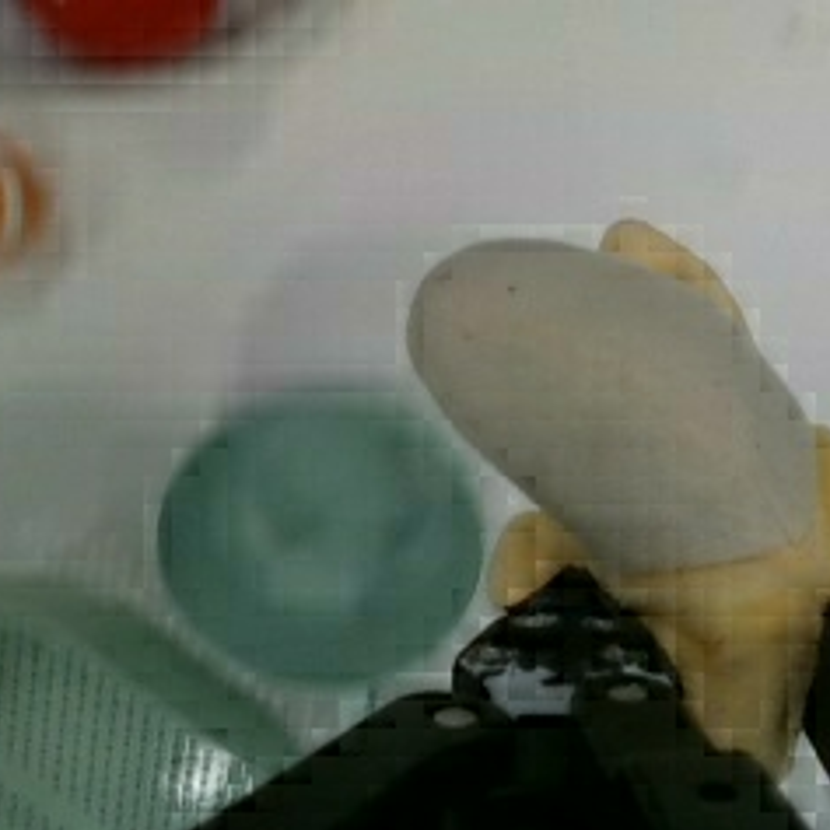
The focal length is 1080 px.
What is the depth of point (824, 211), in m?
0.477
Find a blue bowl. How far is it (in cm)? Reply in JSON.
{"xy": [320, 537], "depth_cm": 45.4}
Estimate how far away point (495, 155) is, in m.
0.491
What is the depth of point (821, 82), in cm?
48.6
